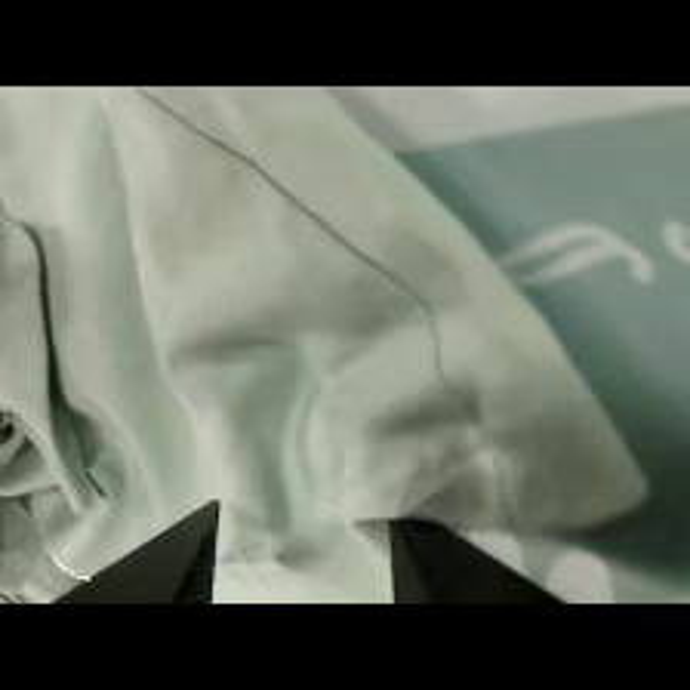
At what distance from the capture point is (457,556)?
0.508 ft

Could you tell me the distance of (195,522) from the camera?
17.5 cm

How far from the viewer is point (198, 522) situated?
0.573ft

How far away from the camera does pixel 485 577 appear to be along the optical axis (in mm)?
143

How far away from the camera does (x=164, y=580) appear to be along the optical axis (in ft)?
0.461
